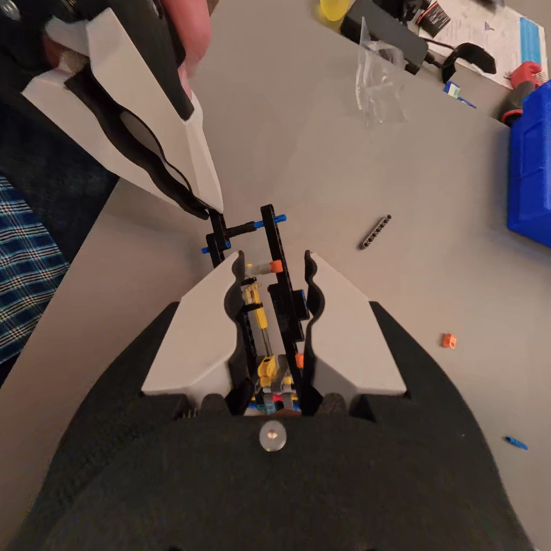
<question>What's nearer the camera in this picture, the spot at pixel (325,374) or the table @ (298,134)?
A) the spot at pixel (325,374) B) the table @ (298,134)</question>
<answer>A) the spot at pixel (325,374)</answer>
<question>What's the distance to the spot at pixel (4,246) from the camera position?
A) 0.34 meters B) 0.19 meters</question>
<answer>B) 0.19 meters</answer>
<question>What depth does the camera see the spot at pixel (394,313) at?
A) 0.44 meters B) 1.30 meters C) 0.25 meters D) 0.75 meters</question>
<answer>C) 0.25 meters</answer>
